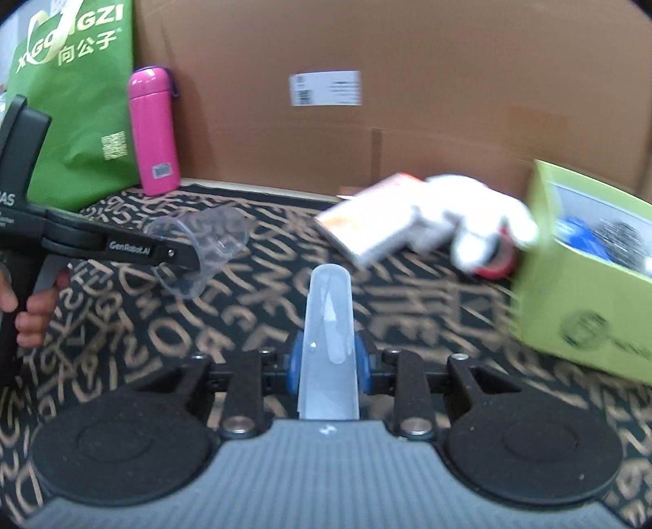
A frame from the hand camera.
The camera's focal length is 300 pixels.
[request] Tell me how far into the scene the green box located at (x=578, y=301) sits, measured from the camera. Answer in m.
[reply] I'd estimate 0.140 meters.
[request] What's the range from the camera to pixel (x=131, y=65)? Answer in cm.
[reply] Estimated at 32.3 centimeters.
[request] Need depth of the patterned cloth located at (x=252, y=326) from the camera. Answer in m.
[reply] Estimated at 0.208 meters.
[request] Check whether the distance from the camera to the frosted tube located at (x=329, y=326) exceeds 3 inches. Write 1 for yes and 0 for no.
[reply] 1
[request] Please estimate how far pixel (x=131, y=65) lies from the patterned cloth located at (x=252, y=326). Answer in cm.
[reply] 45.9 centimeters or so.
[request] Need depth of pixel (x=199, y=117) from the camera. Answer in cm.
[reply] It's 37.7 centimeters away.
